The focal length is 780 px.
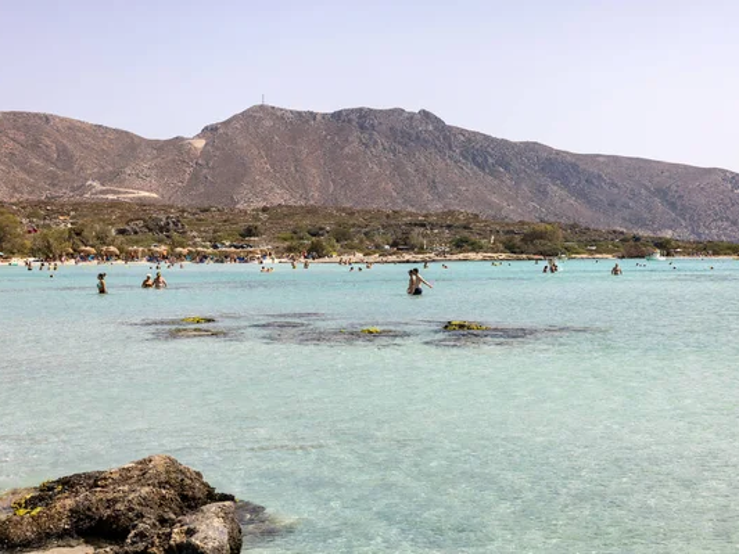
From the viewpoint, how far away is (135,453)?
12626 millimetres

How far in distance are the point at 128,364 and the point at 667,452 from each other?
1549 cm

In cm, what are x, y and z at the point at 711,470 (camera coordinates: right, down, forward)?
(506, 286, 1158)

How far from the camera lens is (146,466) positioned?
32.1ft

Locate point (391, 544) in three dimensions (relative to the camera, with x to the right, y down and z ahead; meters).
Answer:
(0.25, 3.05, 8.87)

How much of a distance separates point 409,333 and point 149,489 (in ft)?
72.8

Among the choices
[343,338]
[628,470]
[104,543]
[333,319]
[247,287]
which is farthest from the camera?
[247,287]

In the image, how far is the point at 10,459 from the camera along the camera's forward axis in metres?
12.3

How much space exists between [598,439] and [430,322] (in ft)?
74.3

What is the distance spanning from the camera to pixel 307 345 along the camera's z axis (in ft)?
88.8

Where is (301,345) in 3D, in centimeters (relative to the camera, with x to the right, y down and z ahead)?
(-236, 239, 2709)

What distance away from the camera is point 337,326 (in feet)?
112

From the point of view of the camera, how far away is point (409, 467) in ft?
38.8

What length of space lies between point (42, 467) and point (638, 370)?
15431 mm

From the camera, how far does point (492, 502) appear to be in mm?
10286

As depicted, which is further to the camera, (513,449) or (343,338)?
(343,338)

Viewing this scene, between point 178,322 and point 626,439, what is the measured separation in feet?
85.7

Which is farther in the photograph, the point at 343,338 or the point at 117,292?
the point at 117,292

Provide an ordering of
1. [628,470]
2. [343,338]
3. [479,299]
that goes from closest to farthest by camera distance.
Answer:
[628,470] → [343,338] → [479,299]

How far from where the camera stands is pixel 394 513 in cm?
986

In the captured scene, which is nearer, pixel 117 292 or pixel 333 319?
pixel 333 319

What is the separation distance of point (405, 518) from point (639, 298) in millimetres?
48004

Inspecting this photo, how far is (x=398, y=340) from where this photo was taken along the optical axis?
28.5 metres
